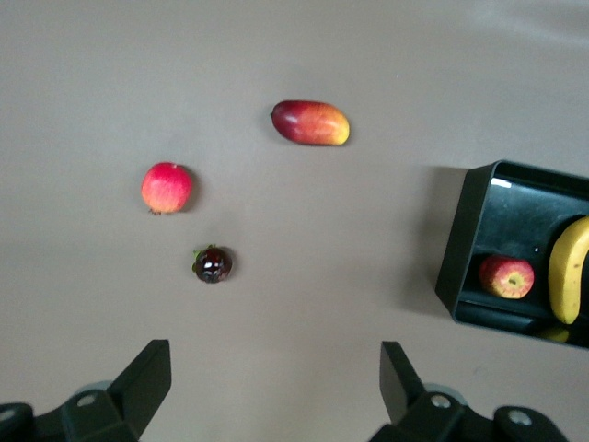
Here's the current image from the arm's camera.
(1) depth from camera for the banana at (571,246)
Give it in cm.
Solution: Roughly 56.2 centimeters.
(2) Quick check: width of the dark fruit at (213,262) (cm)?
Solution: Maybe 6.0 centimeters.
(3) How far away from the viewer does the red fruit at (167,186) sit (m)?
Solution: I'd say 0.535 meters.
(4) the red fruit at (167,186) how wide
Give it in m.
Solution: 0.077 meters or so.
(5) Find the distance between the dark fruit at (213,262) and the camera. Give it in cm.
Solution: 57.0 centimeters from the camera.
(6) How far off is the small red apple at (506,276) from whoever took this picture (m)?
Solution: That's 0.547 meters.
